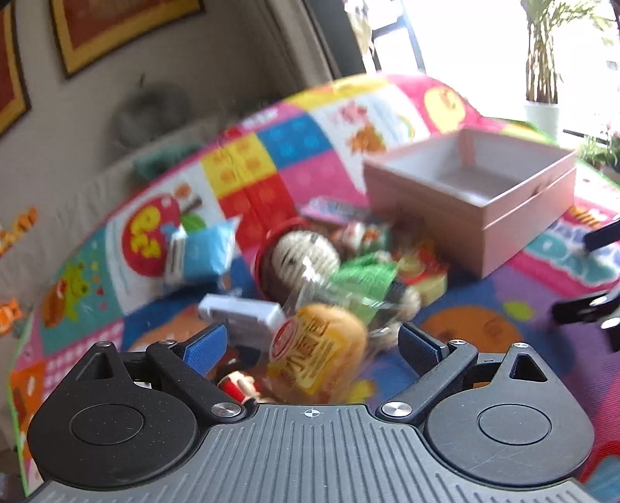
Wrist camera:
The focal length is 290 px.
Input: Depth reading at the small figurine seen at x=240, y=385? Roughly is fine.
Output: about 161 millimetres
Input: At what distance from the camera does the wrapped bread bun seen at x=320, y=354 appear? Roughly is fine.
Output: about 155 millimetres
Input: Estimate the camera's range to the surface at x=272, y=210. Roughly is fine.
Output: about 407 millimetres
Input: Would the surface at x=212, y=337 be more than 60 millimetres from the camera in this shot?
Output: yes
